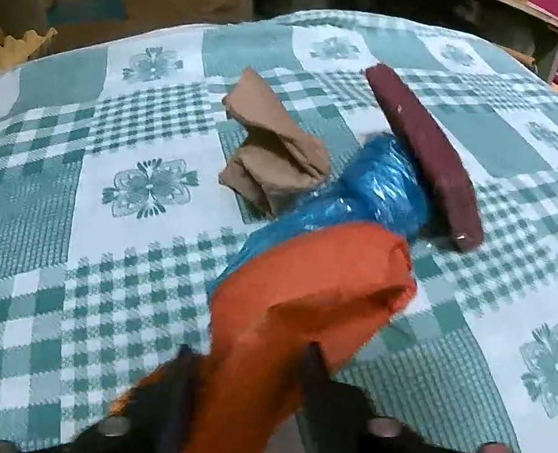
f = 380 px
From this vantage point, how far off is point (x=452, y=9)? Maybe 82.5 cm.
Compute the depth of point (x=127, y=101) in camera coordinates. Approximately 24.0 cm.
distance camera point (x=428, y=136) Approximately 14.6 cm.
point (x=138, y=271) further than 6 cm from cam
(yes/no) yes
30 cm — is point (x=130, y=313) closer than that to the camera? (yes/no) yes
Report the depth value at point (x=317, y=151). That's 14.5 cm.
